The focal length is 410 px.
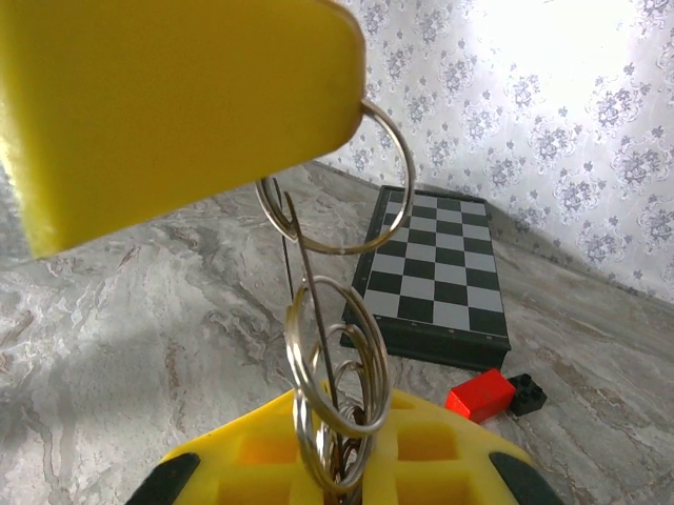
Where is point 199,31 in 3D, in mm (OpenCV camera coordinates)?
(-14, -22, 40)

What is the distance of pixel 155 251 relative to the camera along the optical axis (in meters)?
0.60

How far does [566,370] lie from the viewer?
17.87 inches

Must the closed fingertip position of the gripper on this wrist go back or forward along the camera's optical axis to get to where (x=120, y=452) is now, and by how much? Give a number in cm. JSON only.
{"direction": "forward", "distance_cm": 26.0}

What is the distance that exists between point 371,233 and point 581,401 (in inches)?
12.97

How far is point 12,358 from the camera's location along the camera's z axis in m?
0.43

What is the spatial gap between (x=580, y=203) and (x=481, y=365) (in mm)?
327

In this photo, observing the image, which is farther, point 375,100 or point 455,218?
point 375,100

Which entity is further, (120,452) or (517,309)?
(517,309)

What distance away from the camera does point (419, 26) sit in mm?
666

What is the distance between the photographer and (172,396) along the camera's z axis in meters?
0.40

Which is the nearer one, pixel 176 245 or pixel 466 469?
pixel 466 469

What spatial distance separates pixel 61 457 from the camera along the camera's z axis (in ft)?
1.14

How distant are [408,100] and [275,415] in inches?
28.87

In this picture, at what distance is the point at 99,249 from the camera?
601 millimetres

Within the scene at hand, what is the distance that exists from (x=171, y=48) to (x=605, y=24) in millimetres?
645

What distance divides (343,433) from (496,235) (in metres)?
0.71

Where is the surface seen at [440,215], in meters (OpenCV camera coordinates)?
(0.163, -0.061, 0.656)

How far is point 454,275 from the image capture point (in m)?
0.52

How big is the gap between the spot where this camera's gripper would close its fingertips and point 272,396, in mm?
340

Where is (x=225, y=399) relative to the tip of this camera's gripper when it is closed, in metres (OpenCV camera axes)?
(-0.112, 0.109, 0.310)

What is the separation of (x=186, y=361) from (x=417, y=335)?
249mm

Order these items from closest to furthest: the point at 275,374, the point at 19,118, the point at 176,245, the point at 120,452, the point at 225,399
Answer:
the point at 19,118 → the point at 120,452 → the point at 225,399 → the point at 275,374 → the point at 176,245

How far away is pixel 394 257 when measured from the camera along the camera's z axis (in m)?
0.55

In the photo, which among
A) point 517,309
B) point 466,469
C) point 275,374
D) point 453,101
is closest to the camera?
point 466,469

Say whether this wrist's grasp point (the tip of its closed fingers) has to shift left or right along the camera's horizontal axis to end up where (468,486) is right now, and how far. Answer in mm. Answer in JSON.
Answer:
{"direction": "right", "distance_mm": 17}

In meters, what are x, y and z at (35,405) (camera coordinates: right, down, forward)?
(-0.288, 0.145, 0.386)
